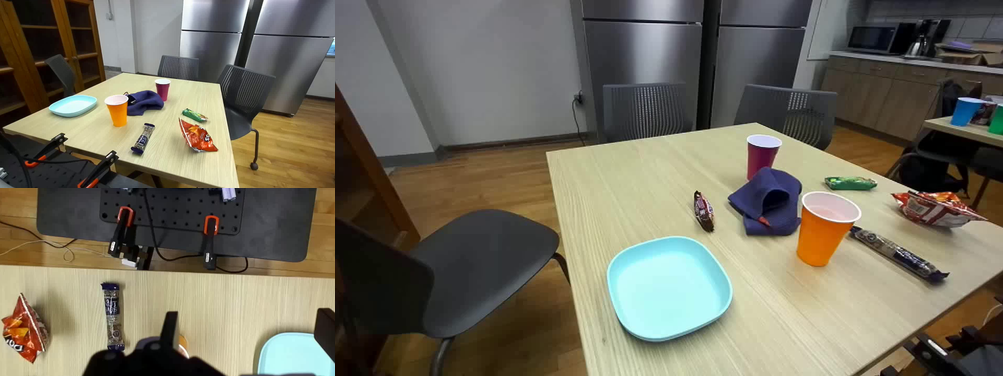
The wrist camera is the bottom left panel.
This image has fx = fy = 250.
In reality, the red chip bag at pixel x=24, y=330 is 10.7 cm wide.
The nut bar at pixel x=113, y=315 lies at a distance from the light-blue plate at pixel x=287, y=353 of about 42.0 cm.
